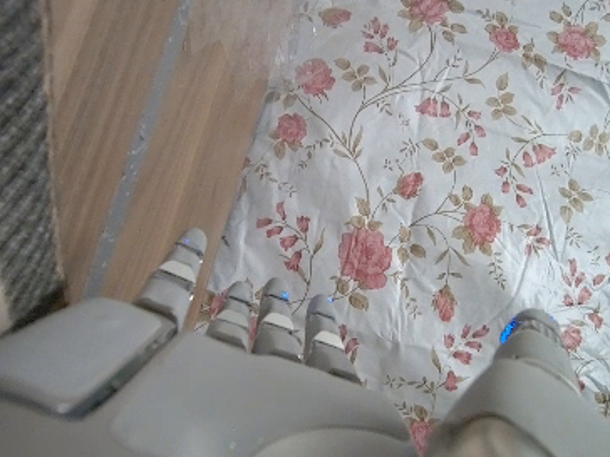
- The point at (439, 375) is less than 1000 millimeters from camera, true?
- yes
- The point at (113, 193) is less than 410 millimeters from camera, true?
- yes
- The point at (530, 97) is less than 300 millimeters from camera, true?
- no
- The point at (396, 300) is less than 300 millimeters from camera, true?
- no
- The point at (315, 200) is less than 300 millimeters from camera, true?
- no
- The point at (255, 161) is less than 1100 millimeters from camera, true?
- yes
